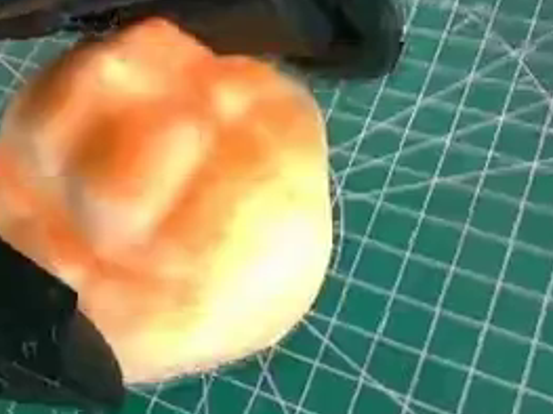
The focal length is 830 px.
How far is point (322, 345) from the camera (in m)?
0.170
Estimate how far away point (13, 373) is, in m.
0.097
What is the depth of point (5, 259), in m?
0.099
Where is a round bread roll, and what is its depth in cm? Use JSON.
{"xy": [154, 167], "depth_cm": 14.9}
